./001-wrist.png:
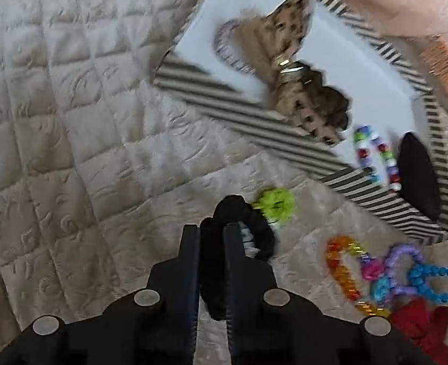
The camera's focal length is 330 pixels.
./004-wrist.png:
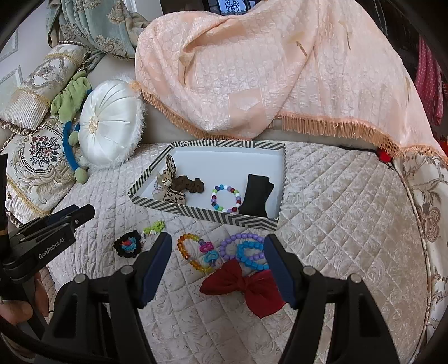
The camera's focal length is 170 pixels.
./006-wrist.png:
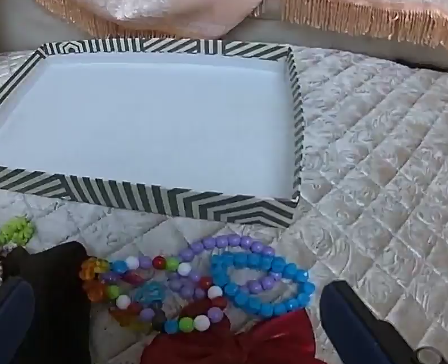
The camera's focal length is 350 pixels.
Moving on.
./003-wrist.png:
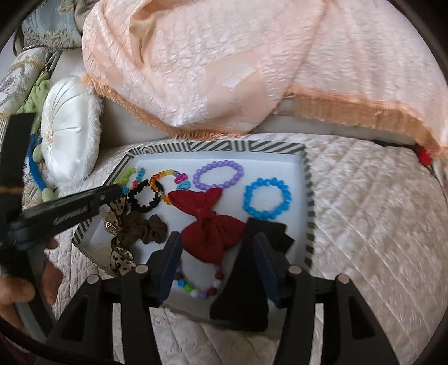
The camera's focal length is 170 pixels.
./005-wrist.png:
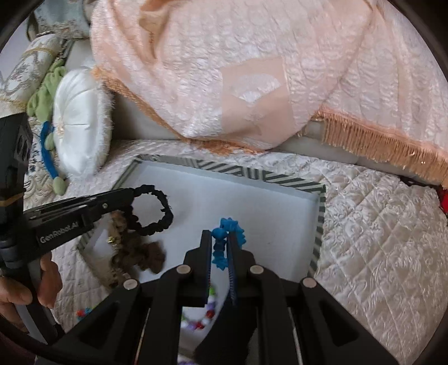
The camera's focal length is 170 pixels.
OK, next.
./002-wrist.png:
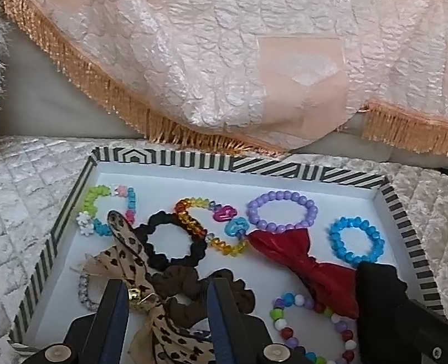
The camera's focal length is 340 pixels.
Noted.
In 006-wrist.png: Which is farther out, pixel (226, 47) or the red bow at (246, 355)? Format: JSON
{"estimate": "pixel (226, 47)"}
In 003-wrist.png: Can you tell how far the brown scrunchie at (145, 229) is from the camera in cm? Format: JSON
{"estimate_cm": 19.8}
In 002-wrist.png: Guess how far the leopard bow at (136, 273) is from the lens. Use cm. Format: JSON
{"estimate_cm": 23.4}
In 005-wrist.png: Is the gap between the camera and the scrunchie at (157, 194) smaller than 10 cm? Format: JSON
{"estimate": false}
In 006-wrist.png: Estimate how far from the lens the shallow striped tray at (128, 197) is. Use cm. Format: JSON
{"estimate_cm": 25.5}
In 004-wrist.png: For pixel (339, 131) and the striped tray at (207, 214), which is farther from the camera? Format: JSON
{"estimate": "pixel (339, 131)"}
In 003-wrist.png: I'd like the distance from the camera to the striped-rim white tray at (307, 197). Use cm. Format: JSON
{"estimate_cm": 17.1}
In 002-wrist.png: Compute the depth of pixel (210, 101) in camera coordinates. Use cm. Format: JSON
{"estimate_cm": 36.9}
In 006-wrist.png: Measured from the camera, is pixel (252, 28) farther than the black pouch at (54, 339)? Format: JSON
{"estimate": true}
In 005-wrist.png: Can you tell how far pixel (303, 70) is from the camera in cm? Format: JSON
{"estimate_cm": 13.9}
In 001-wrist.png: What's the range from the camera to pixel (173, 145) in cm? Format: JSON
{"estimate_cm": 19.9}
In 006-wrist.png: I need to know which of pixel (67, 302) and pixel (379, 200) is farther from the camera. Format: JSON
{"estimate": "pixel (379, 200)"}
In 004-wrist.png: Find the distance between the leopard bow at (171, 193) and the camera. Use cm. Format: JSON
{"estimate_cm": 34.7}
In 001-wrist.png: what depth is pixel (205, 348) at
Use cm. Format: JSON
{"estimate_cm": 16.3}
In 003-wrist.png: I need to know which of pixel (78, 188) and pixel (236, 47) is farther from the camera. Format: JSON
{"estimate": "pixel (78, 188)"}
